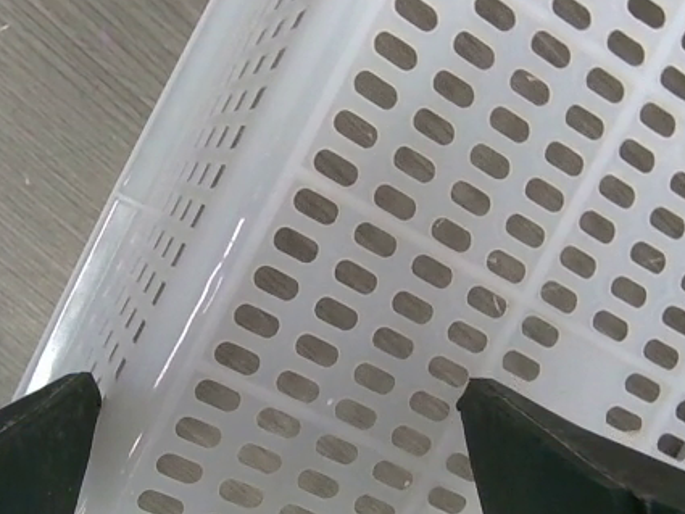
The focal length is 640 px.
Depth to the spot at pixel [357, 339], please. 5.4 in from the camera.
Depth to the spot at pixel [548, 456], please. 4.0 in from the camera.
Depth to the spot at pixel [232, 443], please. 5.1 in from the camera.
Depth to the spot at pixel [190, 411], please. 5.0 in from the camera.
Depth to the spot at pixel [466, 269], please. 5.6 in from the camera.
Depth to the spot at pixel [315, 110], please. 5.2 in from the camera.
